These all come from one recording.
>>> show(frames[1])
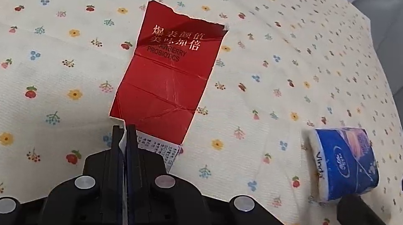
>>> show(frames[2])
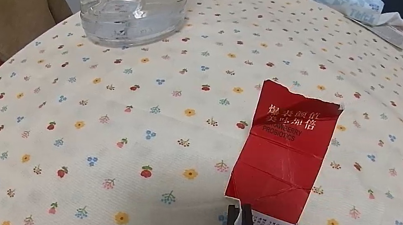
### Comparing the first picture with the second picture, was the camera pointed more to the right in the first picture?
Yes.

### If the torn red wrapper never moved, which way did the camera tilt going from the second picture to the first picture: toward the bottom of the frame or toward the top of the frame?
Toward the bottom of the frame.

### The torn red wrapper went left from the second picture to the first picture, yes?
Yes.

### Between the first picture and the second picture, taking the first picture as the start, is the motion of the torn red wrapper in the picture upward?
No.

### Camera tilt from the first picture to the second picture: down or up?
Up.

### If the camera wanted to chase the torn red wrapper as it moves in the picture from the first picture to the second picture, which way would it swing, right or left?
Right.

